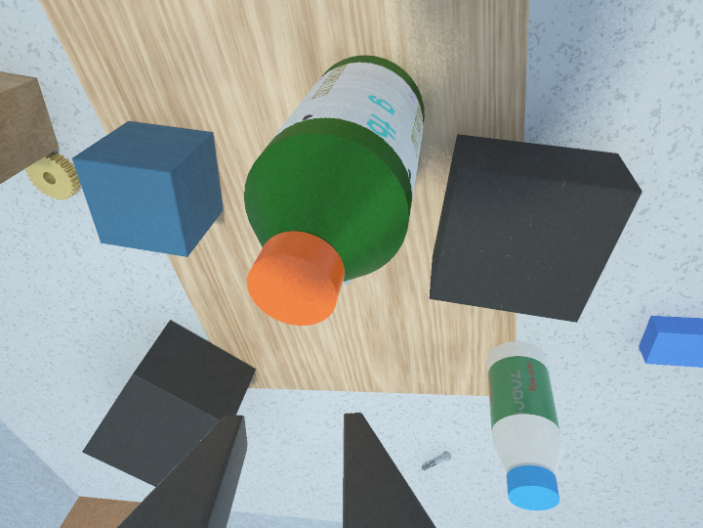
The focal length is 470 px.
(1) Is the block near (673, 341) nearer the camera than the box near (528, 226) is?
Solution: Nope.
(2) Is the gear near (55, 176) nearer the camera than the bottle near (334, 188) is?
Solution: Nope.
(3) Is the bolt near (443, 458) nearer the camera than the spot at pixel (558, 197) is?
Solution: Nope.
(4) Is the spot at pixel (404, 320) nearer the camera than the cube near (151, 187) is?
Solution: Nope.
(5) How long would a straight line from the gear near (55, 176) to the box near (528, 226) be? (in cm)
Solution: Approx. 32.0 centimetres.
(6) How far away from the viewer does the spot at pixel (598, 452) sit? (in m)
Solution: Approx. 0.425 metres.
